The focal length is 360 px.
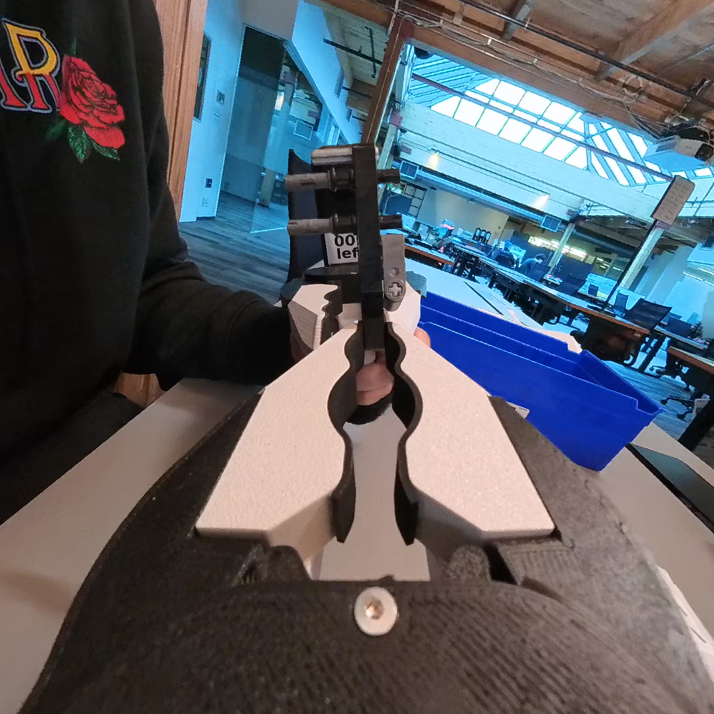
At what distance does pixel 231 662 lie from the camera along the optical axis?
4.6 cm

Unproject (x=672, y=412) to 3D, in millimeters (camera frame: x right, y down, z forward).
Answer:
(3353, 590, 3685)

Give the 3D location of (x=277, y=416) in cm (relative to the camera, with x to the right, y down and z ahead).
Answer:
(-1.9, 1.4, 8.8)

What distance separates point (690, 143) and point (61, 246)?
5909 millimetres

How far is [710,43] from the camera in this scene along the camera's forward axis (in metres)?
3.410

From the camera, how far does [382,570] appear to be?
0.222 meters

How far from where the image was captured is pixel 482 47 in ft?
13.986

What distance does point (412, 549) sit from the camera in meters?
0.242

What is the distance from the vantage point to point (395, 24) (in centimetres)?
429.5

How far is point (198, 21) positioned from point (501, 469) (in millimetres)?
971

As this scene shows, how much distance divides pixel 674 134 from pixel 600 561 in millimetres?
6093

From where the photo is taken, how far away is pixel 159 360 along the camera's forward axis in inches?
13.91

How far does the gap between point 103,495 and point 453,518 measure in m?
0.226

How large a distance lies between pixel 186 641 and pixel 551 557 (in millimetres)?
55

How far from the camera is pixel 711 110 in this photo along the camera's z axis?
4071 mm

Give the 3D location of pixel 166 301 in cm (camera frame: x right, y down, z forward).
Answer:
(-17.7, -5.2, 35.2)

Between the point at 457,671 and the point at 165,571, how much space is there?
0.148 ft

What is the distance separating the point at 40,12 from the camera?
20.7cm
